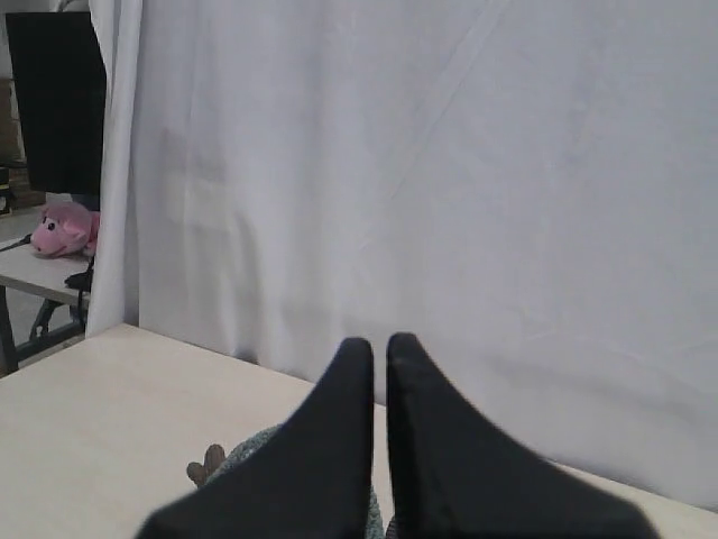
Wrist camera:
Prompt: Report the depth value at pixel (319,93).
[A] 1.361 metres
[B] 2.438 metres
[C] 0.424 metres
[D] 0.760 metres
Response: [D] 0.760 metres

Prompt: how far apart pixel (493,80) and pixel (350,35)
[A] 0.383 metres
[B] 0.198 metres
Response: [B] 0.198 metres

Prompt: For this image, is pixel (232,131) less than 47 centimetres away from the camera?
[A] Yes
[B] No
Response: [B] No

